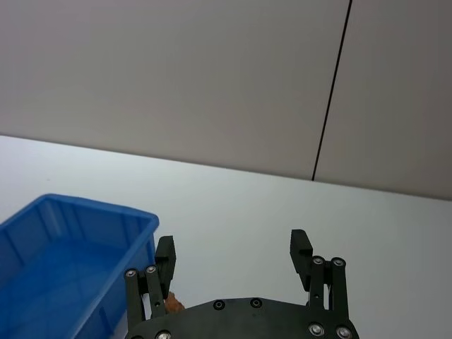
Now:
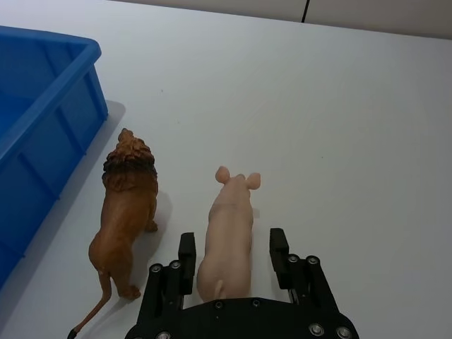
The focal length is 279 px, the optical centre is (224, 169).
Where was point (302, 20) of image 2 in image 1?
[312, 178]
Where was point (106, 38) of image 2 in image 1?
[160, 192]
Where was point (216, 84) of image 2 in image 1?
[239, 236]
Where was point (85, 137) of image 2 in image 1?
hidden
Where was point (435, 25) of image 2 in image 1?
[424, 186]
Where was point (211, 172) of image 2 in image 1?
hidden
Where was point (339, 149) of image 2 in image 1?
hidden
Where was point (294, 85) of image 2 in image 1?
hidden
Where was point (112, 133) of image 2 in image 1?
hidden
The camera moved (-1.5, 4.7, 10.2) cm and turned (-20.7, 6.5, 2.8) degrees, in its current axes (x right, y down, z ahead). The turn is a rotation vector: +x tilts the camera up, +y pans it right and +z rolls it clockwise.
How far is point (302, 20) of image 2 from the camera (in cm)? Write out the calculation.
In image 1: (312, 178)
Lens distortion: small
Corrected for the turn = (312, 178) rotated by (20.7, -6.5, -2.8) degrees = (280, 71)
Disparity in y = 71 − 20 = 51 px
Pixels from centre = 71 − 169 = -98 px
Depth = (focal length × move down − pixels from centre × move ahead) / disparity = (279 × 4.7 − (-98) × 10.2) / 51 = (1311.3 − (-999.6)) / 51 = 2310.9 / 51 = 45.3 cm
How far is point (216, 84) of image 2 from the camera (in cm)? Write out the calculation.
In image 1: (239, 236)
Lens distortion: small
Corrected for the turn = (239, 236) rotated by (20.7, -6.5, -2.8) degrees = (208, 134)
Disparity in y = 134 − 84 = 50 px
Pixels from centre = 134 − 169 = -35 px
Depth = (focal length × move down − pixels from centre × move ahead) / disparity = (279 × 4.7 − (-35) × 10.2) / 50 = (1311.3 − (-357)) / 50 = 1668.3 / 50 = 33.4 cm
